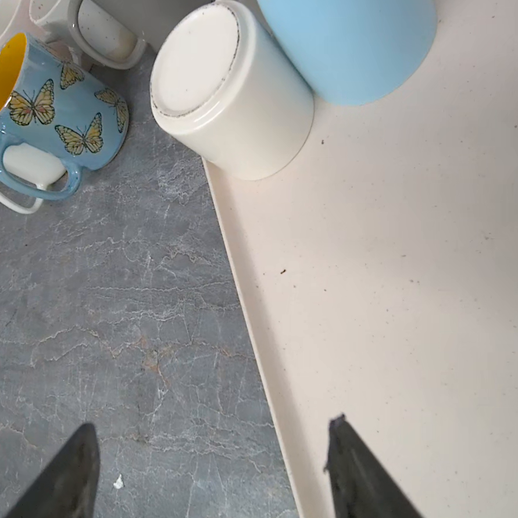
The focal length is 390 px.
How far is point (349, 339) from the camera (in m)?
0.218
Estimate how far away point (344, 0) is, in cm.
18.1
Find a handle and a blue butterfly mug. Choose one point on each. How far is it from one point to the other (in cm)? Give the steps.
Handle: pixel (102, 59), depth ≈ 35.5 cm
Blue butterfly mug: pixel (48, 106), depth ≈ 34.6 cm
Offset in the image plane ≈ 6.2 cm
Depth offset = 35.5 − 34.6 = 0.9 cm
Straight-line distance = √(offset in the image plane² + depth offset²) = √(6.2² + 0.9²) = 6.3 cm
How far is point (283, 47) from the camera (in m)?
0.226
